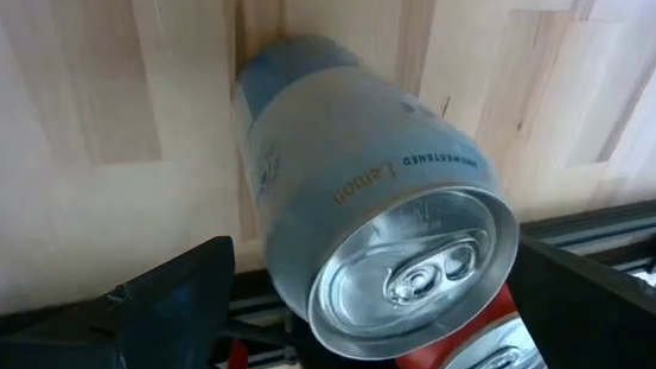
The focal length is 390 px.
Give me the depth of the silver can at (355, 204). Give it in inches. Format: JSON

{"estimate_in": 2.9}

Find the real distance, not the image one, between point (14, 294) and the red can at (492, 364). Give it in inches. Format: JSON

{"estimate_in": 9.0}

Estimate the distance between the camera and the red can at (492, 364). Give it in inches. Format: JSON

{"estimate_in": 5.6}

